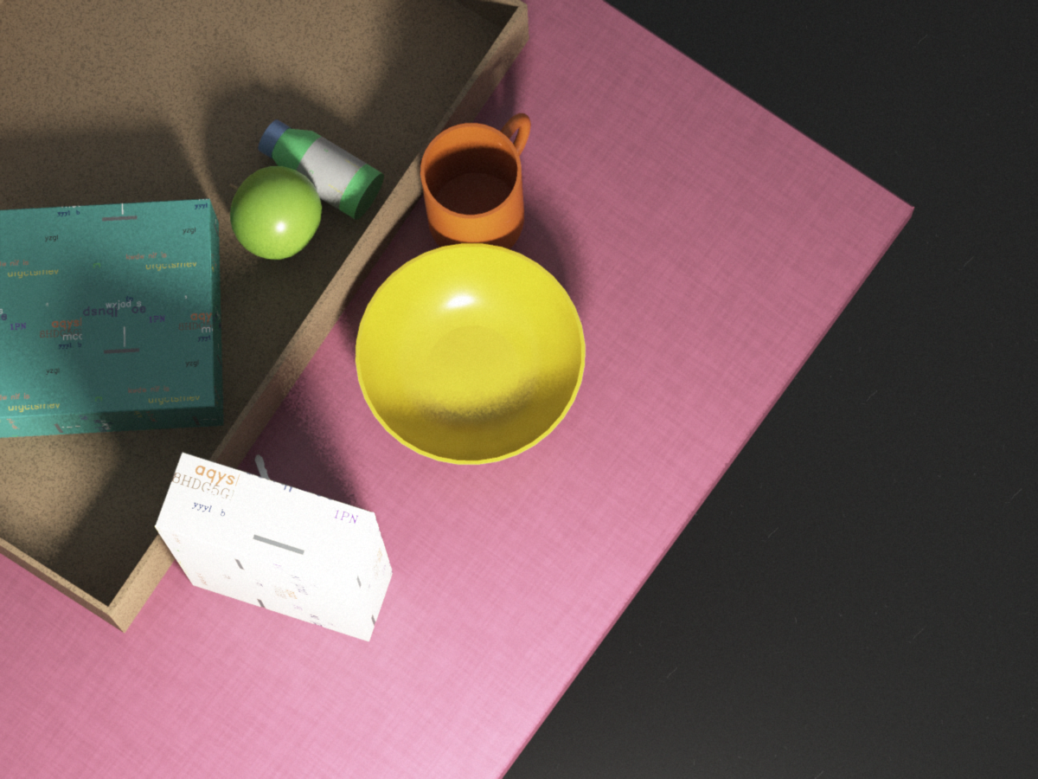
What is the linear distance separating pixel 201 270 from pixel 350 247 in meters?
0.137

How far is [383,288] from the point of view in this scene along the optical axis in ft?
7.786

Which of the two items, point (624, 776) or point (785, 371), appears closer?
point (785, 371)

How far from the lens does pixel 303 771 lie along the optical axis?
7.642 ft

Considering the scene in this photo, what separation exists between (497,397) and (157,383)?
0.275 m

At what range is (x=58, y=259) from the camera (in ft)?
7.794

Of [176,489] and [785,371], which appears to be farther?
[785,371]

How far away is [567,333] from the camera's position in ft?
7.808

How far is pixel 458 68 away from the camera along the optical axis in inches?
97.54

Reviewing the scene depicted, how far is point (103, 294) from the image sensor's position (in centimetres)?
236.7

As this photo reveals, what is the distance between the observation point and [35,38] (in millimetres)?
2493

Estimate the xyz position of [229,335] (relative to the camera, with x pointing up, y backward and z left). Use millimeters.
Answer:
(44, -2421, 237)

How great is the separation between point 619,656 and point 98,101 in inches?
40.79

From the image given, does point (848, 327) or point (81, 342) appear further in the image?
point (848, 327)

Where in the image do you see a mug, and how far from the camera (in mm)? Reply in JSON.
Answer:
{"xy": [476, 183], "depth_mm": 2449}

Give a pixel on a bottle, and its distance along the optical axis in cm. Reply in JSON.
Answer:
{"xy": [324, 167], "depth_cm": 241.1}

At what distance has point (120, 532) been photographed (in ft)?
7.808

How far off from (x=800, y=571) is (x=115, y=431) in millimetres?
1079

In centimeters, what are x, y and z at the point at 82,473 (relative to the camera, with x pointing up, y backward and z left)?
(-6.8, -239.4, 35.4)
